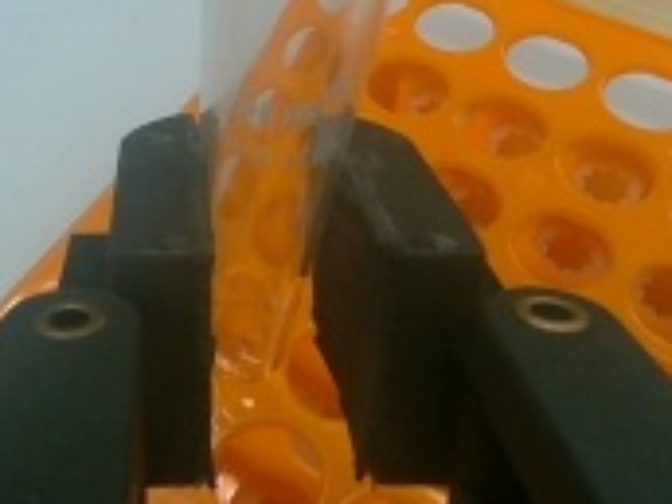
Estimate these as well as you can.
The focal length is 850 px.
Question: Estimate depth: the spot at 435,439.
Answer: Approximately 86 mm

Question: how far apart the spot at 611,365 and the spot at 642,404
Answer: Approximately 5 mm

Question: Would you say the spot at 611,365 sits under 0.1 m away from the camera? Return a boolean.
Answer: True

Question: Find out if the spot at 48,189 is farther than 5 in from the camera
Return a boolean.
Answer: True

